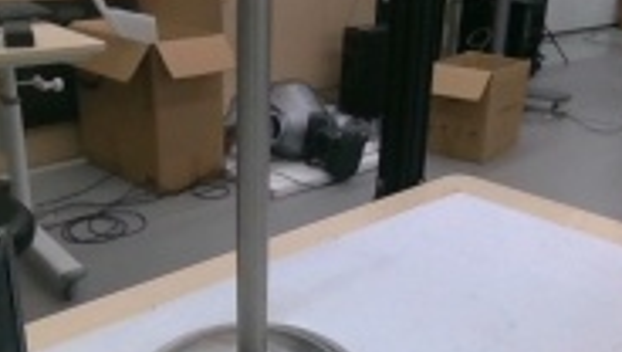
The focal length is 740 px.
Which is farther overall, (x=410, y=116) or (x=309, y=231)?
(x=410, y=116)

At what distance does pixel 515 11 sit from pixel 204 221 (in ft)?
7.713

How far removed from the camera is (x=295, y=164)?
2764mm

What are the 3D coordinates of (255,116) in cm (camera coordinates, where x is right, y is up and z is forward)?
(-3.1, 3.2, 40.6)

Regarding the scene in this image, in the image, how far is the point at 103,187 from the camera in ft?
8.504

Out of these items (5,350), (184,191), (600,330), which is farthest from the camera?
(184,191)

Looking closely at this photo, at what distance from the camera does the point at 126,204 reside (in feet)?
8.087

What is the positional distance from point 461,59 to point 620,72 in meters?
2.113

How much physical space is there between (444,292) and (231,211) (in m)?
1.873

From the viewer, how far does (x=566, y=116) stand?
372.8 centimetres

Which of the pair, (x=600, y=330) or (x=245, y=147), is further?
(x=600, y=330)

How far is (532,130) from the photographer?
11.337 ft

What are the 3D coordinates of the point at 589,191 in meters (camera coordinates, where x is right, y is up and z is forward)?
(1.033, -0.060, 2.735)

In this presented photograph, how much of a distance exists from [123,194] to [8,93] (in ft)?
2.144

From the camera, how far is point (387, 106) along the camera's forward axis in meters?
1.780

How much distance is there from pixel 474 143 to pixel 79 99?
153.9 centimetres

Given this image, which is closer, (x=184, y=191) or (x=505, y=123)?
(x=184, y=191)

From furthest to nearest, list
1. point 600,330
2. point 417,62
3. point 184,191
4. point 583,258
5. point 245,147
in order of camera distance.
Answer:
point 184,191
point 417,62
point 583,258
point 600,330
point 245,147

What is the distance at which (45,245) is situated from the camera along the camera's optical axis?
198.6 cm

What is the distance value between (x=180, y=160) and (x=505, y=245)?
6.505 ft

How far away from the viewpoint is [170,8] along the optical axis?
2702 mm

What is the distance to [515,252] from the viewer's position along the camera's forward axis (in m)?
0.677

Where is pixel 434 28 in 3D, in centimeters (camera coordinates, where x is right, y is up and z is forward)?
(29.2, 34.6, 177.0)
